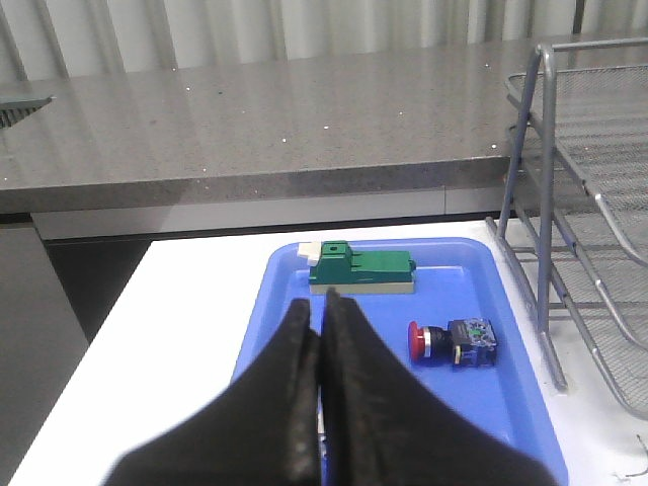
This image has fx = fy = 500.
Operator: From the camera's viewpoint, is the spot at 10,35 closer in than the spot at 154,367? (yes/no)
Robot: no
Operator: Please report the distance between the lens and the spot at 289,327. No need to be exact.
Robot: The spot at 289,327 sits 10 centimeters from the camera.
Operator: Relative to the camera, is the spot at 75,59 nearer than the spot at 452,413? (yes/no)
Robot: no
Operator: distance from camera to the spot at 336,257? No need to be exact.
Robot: The image puts the spot at 336,257 at a depth of 55 centimeters.
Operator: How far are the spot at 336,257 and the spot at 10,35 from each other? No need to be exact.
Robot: The actual distance between the spot at 336,257 and the spot at 10,35 is close to 117 centimeters.
